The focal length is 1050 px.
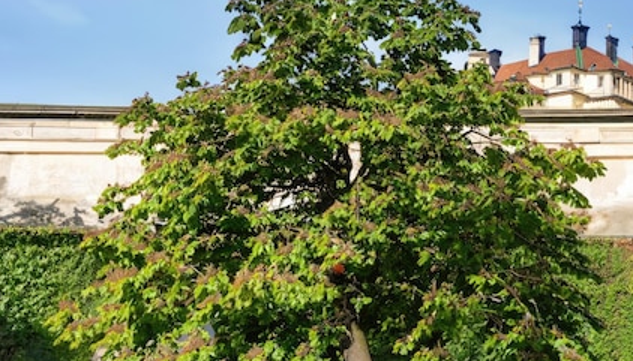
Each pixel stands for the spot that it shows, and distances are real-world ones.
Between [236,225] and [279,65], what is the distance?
2.14 meters

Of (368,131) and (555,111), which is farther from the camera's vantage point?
(555,111)

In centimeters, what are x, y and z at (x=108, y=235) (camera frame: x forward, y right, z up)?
(1313, -258, -69)

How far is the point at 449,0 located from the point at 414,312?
432 cm

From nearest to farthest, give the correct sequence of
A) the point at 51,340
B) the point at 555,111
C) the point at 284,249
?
1. the point at 284,249
2. the point at 51,340
3. the point at 555,111

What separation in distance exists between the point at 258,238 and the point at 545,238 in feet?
13.6

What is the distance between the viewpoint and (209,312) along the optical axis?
1222 centimetres

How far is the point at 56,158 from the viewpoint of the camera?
3126 centimetres

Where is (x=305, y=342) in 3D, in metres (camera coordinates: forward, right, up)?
(12.79, -0.14, -1.97)

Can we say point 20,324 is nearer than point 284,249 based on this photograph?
No

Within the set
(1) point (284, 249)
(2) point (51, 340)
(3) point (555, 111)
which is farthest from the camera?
(3) point (555, 111)

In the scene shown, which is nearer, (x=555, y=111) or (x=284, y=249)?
(x=284, y=249)

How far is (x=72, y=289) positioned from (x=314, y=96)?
13.1 meters

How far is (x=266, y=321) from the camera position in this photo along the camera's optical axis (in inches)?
484

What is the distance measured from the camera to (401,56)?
14491 mm

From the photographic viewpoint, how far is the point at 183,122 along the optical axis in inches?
534

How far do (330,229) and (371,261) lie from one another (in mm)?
944

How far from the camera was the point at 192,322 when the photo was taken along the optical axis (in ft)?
40.6

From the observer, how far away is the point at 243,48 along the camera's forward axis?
1444cm

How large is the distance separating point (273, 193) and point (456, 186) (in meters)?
3.08

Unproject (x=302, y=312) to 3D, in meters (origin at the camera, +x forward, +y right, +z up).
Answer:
(13.07, -0.18, -1.64)

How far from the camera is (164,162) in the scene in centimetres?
1284

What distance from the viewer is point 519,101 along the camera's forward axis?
45.7 ft
